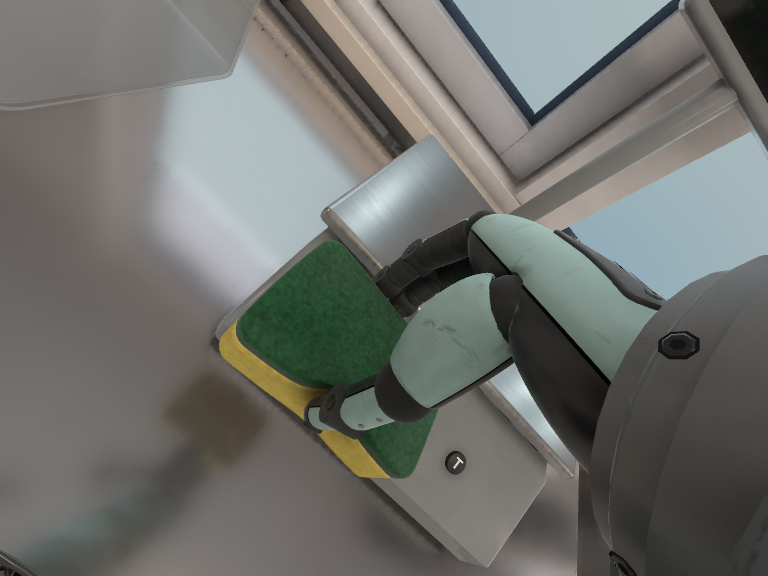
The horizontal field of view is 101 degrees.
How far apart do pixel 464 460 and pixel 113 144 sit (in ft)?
1.27

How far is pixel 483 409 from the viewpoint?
0.28 metres

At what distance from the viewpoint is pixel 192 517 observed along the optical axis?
202 mm

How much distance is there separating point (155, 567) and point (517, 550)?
1.133ft

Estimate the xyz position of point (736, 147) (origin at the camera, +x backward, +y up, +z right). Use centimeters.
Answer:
(-42.2, 18.5, 46.5)

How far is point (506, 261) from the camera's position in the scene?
0.08m

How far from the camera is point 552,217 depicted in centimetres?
49.7

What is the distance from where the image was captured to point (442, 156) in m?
0.38

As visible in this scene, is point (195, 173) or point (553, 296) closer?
point (553, 296)

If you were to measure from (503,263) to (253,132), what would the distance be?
1.198 ft

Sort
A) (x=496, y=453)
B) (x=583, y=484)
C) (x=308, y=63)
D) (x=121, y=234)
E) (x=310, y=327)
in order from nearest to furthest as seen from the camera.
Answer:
(x=310, y=327) → (x=121, y=234) → (x=496, y=453) → (x=308, y=63) → (x=583, y=484)

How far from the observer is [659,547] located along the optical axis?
3.3 centimetres

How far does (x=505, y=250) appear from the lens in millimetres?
86

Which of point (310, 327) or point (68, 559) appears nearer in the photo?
point (310, 327)

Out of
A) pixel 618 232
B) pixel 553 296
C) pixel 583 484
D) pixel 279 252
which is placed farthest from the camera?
pixel 583 484

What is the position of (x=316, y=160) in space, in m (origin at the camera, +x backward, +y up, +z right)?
(-0.400, 0.159, -0.084)

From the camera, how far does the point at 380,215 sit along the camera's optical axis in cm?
26.5

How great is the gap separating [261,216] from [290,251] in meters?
0.04

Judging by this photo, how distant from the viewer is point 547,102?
483 millimetres

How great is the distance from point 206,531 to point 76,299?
0.17m

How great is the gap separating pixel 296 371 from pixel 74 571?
0.595ft

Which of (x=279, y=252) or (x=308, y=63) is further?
(x=308, y=63)

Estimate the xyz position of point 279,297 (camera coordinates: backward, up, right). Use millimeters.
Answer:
(-123, -4, -40)
